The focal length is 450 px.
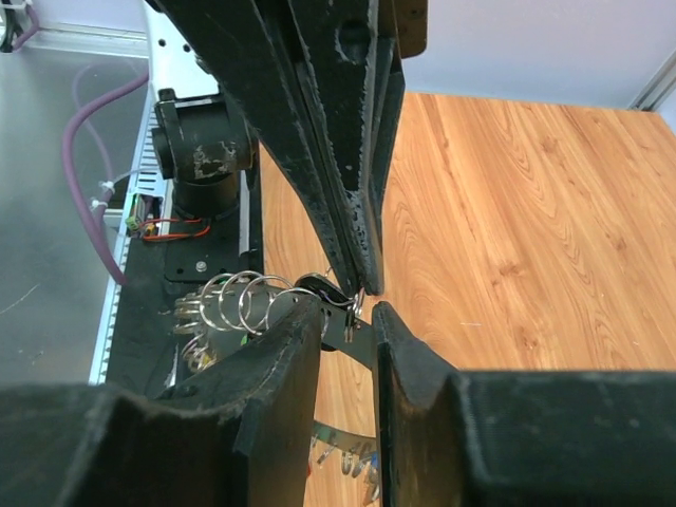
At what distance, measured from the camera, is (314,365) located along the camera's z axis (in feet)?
0.439

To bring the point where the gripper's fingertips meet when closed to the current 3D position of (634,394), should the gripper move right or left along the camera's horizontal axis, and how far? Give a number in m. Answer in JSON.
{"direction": "right", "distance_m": 0.019}

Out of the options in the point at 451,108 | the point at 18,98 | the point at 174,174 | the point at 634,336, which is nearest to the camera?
the point at 174,174

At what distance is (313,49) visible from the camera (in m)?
0.099

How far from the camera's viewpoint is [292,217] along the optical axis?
51.4cm

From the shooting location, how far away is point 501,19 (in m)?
0.663

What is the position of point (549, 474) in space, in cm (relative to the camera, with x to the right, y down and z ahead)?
(1.4, 1.5, 2.9)

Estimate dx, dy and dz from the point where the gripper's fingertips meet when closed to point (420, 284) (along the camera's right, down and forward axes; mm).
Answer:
(88, 17, 341)

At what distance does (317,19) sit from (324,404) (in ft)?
1.177

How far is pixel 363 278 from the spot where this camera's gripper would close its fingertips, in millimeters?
15

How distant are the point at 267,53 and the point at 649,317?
1.896 ft

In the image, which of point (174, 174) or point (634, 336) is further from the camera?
point (634, 336)

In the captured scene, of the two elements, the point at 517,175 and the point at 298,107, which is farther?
the point at 517,175

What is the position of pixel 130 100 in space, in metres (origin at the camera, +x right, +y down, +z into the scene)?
(-0.256, -0.189, 0.571)

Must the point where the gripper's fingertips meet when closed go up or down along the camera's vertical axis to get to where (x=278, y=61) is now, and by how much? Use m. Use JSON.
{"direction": "up", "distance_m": 0.060}

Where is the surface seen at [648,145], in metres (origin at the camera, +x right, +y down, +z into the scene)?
(0.512, -0.179, 0.714)

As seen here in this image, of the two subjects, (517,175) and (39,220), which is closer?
(39,220)

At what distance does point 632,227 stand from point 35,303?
700 millimetres

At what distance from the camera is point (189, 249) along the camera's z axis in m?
0.461

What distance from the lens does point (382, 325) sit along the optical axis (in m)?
0.113

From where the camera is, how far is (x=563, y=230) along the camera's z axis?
0.572 meters

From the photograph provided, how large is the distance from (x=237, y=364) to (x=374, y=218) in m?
0.061

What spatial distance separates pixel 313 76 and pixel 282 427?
7.5 cm

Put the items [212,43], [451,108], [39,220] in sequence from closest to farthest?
[212,43]
[39,220]
[451,108]

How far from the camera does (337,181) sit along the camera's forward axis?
120mm

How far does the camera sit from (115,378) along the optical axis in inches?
15.20
